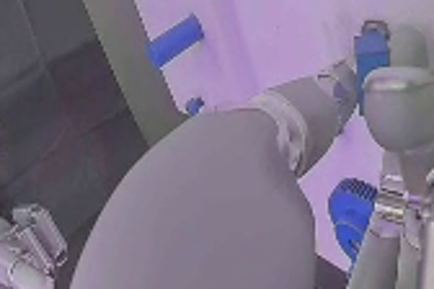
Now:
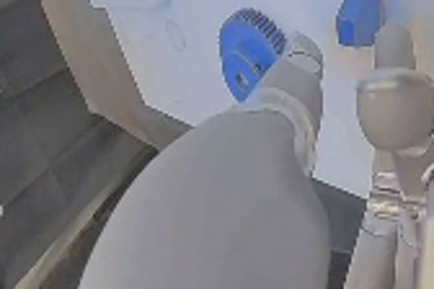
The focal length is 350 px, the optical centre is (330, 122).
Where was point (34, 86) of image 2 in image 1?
[98, 127]
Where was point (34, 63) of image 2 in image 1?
[98, 106]
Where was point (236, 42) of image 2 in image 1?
[354, 214]
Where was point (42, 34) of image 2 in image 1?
[106, 79]
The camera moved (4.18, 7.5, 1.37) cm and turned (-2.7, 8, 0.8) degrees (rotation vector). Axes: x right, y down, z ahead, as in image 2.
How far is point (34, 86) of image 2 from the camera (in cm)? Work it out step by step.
In image 1: (98, 127)
Lens distortion: too large to triangulate
Depth: about 92.1 cm
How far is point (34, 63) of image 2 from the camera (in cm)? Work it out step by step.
In image 1: (98, 106)
Lens distortion: too large to triangulate
Depth: about 88.9 cm
